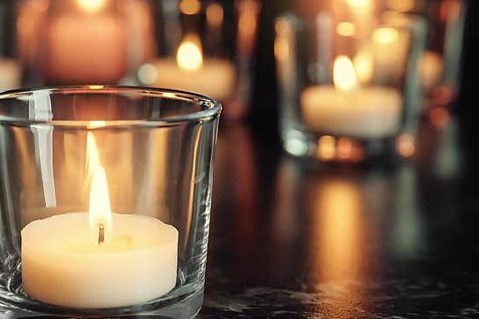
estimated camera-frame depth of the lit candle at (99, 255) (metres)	0.436
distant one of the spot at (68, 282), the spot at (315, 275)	spot at (315, 275)
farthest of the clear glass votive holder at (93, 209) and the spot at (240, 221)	spot at (240, 221)
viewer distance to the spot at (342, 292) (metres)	0.496
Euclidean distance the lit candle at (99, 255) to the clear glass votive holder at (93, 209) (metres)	0.014
